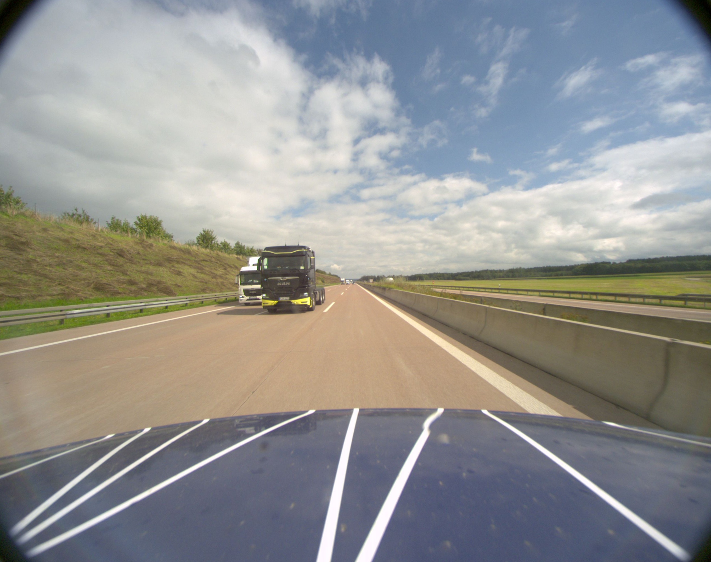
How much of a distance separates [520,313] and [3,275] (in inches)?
1010

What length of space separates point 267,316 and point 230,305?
9.60m

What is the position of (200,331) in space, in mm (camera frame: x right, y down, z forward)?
(-5890, 1785, 9380)

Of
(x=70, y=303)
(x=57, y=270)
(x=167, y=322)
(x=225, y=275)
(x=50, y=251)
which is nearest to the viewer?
(x=167, y=322)

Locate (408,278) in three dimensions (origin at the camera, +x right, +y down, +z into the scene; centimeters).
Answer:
(502, -50, 2454)

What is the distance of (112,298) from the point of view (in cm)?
1732

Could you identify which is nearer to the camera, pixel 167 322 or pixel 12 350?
pixel 12 350

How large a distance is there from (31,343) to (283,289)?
8.42m

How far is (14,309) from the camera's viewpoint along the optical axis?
12.2 meters

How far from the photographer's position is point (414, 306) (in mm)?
12774

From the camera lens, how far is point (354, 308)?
49.3ft

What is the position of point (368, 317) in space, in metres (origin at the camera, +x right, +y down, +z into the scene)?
(0.53, 1.52, 11.08)

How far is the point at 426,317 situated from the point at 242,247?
6989 centimetres

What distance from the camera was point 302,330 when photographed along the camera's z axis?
8837 mm

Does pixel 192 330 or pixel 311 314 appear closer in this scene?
pixel 192 330

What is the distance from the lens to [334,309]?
15048 millimetres

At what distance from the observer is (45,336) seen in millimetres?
9583

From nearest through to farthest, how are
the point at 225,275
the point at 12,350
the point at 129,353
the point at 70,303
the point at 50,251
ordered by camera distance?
the point at 129,353 < the point at 12,350 < the point at 70,303 < the point at 50,251 < the point at 225,275

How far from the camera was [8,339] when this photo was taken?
8.64 m

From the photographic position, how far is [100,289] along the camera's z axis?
57.4ft

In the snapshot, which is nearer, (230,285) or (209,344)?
(209,344)

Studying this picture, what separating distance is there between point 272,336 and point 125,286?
19.5 m

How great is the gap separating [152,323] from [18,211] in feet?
69.0
